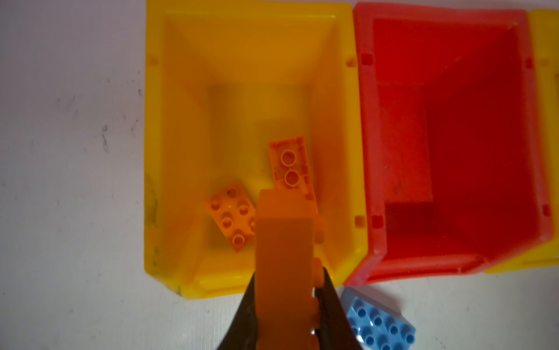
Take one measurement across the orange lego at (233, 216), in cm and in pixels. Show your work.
Physical size: about 3.2 cm
Edge pixels: (219, 227), (252, 204)
Size in pixels = sqrt((252 - 219)^2 + (227 - 204)^2) = 40 px
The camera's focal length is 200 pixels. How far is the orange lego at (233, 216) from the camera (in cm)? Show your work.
Depth = focal length * physical size / size in pixels = 200 * 3.2 / 40 = 16.0 cm
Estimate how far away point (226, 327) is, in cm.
17.8
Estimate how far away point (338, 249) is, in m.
0.133
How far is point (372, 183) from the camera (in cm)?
11.5
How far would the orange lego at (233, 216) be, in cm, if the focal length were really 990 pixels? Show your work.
Depth = focal length * physical size / size in pixels = 990 * 3.2 / 40 = 79.2 cm
